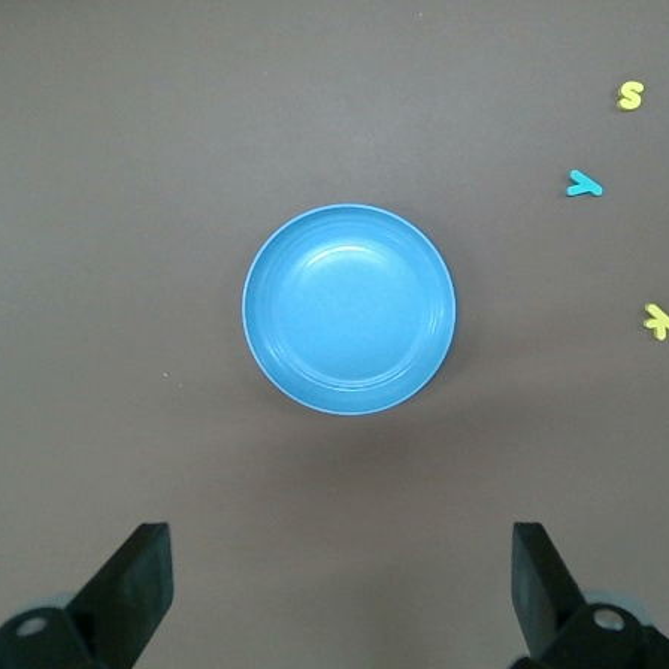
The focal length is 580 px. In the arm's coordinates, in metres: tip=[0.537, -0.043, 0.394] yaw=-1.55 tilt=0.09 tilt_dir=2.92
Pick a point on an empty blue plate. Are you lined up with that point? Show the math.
Empty blue plate: at (348, 308)
Going straight down, the gripper lands at: (377, 309)
Gap right in the picture: about -0.028 m
Gap up in the picture: about 0.002 m
Picture right, in the arm's axes = (cos(yaw), sin(yaw)) = (cos(-1.55), sin(-1.55)) = (0.021, -1.000)
Picture up, in the arm's axes = (-sin(yaw), cos(yaw)) = (1.000, 0.021)
Move = gap right * picture right + gap up * picture up = -0.028 * (0.021, -1.000) + 0.002 * (1.000, 0.021) = (0.001, 0.028) m
Target = tip + move = (0.537, -0.043) + (0.001, 0.028) = (0.538, -0.015) m
Distance to move = sqrt(0.001^2 + 0.028^2) = 0.028 m
Lined up (within 0.02 m)? 0.028 >= 0.02, so no
